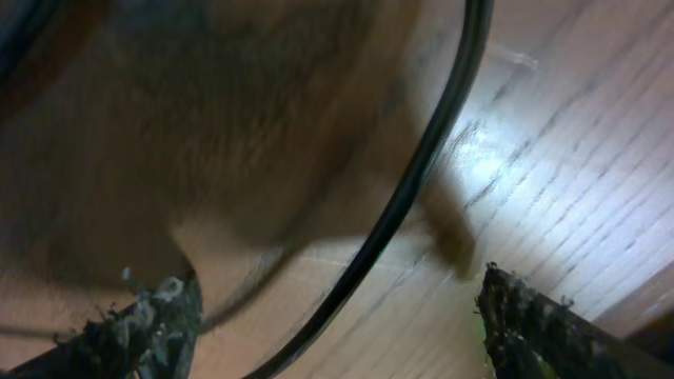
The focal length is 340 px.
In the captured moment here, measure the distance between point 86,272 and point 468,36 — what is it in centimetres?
11.1

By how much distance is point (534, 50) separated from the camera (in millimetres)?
74

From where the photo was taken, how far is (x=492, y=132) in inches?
3.25

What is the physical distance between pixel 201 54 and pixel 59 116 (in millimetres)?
34

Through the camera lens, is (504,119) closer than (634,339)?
Yes

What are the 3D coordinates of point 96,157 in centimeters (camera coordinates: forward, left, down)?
(7.6, 5.4, -0.7)

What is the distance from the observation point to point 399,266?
0.101m

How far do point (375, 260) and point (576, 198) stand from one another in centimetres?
5.9

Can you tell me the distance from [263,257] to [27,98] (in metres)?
0.063

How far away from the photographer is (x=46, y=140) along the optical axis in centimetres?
7.4

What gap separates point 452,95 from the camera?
0.253ft

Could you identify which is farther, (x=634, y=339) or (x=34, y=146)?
(x=634, y=339)

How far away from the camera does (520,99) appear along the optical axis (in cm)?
7.9

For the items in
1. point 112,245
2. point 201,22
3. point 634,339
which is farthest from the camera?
point 634,339

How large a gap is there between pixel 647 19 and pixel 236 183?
0.098 meters

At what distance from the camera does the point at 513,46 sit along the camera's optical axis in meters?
0.073

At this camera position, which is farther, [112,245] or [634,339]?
[634,339]

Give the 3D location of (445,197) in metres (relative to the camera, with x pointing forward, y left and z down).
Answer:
(0.090, -0.030, 0.002)

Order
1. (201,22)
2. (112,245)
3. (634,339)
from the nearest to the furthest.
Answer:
(201,22) → (112,245) → (634,339)

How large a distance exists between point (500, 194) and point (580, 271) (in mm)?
46

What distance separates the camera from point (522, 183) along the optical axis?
0.090 meters

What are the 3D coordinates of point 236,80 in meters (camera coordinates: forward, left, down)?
(0.071, 0.020, -0.023)

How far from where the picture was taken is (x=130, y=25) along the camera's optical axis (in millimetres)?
65
